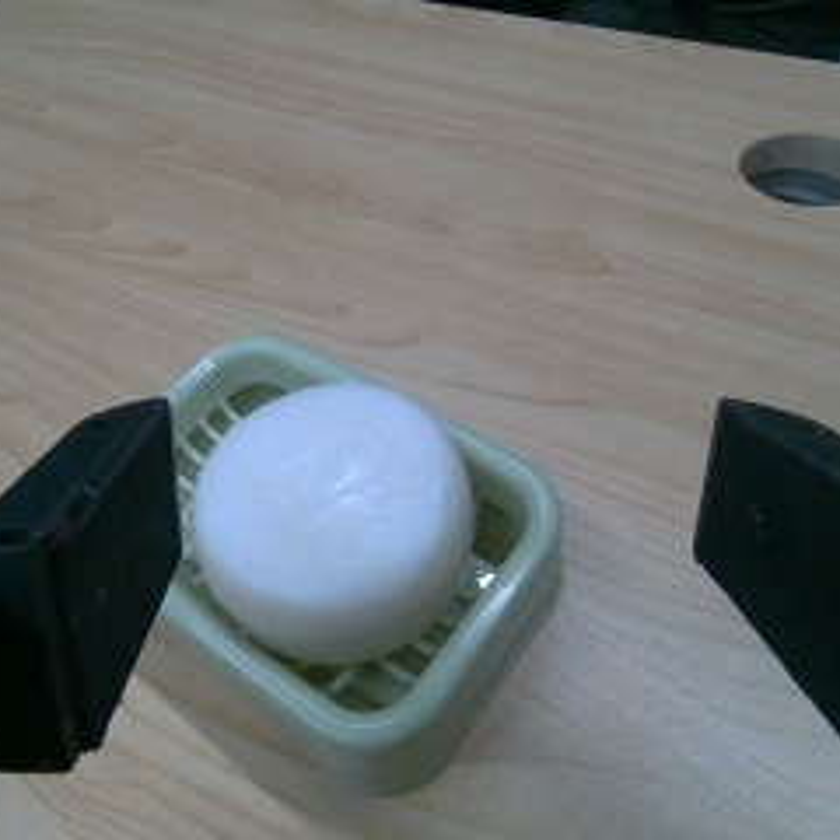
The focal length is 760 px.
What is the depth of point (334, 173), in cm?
34.5
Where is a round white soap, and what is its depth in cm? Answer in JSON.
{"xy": [334, 519], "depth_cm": 16.7}
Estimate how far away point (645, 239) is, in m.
0.29
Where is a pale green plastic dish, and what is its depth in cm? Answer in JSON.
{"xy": [509, 593], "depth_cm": 17.2}
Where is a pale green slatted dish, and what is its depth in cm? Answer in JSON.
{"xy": [491, 645], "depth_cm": 17.0}
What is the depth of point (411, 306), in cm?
28.2
